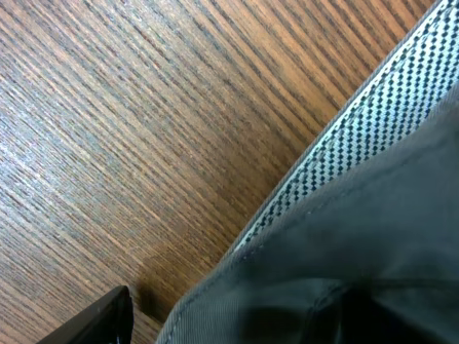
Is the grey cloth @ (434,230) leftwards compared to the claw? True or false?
false
